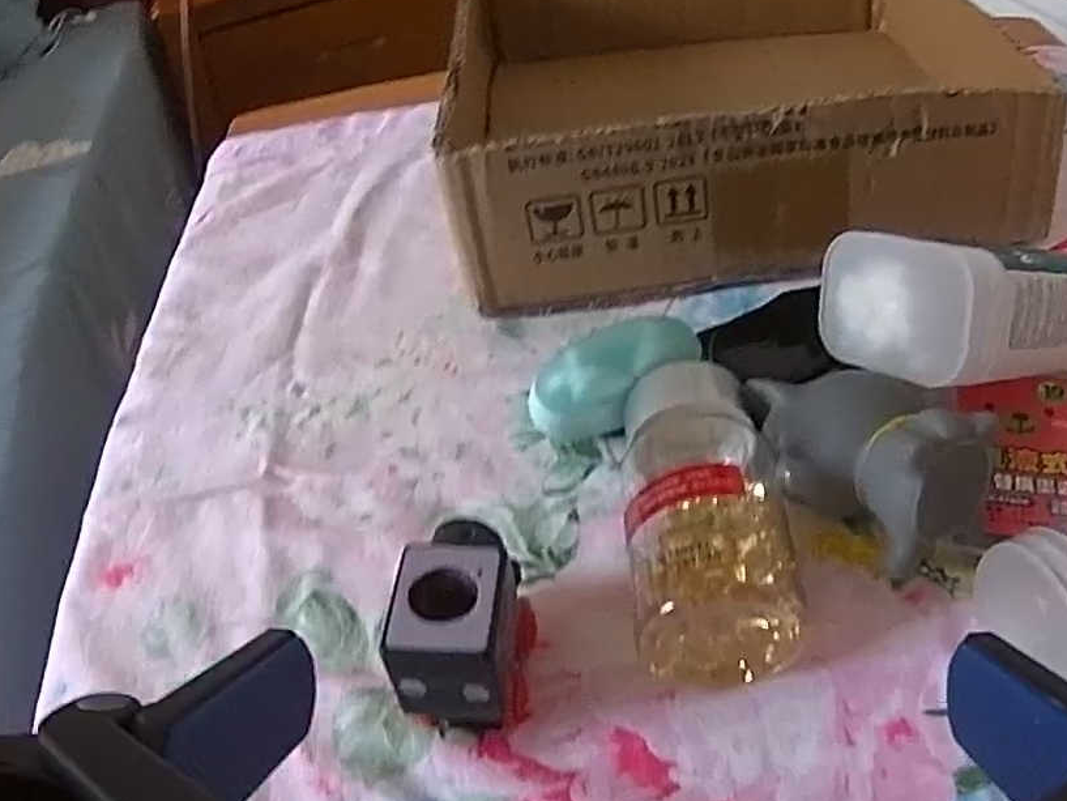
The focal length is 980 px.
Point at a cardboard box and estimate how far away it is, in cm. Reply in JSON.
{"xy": [750, 187], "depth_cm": 36.5}
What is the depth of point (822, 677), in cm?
26.0
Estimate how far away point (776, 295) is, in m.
0.355
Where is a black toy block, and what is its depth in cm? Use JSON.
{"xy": [449, 625], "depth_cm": 22.4}
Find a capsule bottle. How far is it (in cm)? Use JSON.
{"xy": [711, 533], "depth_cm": 24.5}
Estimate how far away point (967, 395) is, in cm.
32.5
